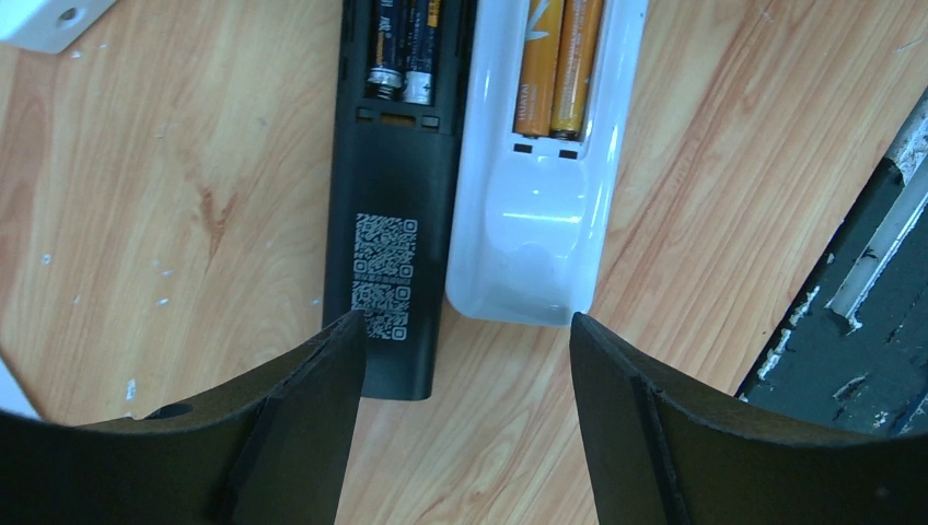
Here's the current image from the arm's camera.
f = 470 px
If one arm comes in from the left edge of the photo and another from the right, which arm is farther from the white remote at [43, 24], right or left?
Right
Wedging a spacer between the white remote at [43, 24] and the battery at [533, 60], should it be placed just left or right of the white remote at [43, 24] in the image?
Right
